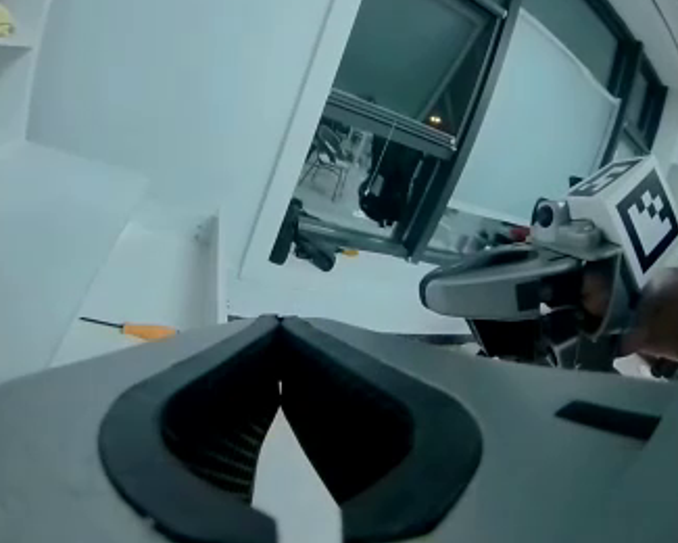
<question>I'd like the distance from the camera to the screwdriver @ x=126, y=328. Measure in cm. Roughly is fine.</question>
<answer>47 centimetres.</answer>
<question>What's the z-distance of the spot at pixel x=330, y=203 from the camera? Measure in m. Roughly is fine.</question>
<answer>1.65 metres.</answer>
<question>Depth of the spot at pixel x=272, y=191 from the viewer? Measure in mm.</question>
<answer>1118 millimetres.</answer>
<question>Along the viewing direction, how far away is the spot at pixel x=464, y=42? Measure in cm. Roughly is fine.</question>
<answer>141 centimetres.</answer>
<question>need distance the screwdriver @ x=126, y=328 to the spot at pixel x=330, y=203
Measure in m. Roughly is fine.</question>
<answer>1.31 metres.</answer>
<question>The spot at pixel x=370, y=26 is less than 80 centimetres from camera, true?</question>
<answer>Nope.</answer>
